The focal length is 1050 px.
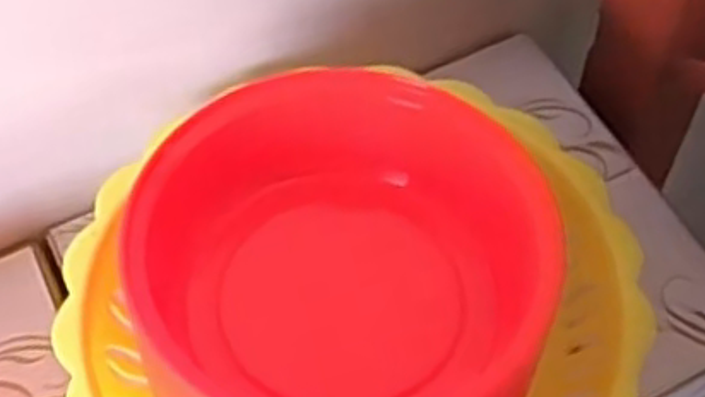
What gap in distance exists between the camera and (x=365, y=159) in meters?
0.46

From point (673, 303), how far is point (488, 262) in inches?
4.73

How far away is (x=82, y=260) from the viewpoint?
0.46m

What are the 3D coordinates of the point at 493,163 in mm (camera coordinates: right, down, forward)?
(59, -15, 441)

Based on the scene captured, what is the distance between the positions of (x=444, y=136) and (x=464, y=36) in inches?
7.58

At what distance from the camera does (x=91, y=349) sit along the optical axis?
44.4 cm

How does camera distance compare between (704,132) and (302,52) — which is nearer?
(302,52)

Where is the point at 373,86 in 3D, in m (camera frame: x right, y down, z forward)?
(0.009, -0.048, 0.445)

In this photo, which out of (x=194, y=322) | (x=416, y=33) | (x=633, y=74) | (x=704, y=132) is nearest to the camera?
(x=194, y=322)

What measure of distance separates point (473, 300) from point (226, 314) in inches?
4.15

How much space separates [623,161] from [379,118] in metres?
0.18

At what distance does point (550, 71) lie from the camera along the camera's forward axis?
0.60m

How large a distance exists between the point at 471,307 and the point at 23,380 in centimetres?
22.5

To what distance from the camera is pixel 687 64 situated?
542mm

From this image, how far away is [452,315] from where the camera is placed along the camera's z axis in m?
0.45

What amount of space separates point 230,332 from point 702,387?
0.881 ft

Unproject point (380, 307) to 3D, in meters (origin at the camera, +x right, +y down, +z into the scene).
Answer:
(0.012, 0.047, 0.456)

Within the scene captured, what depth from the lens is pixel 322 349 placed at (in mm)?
446

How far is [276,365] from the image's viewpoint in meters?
0.44

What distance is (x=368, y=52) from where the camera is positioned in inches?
24.15

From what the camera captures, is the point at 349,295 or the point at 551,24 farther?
the point at 551,24

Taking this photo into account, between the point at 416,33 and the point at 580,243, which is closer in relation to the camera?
the point at 580,243

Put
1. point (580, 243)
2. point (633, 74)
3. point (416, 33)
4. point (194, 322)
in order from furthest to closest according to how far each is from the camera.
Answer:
point (416, 33), point (633, 74), point (580, 243), point (194, 322)
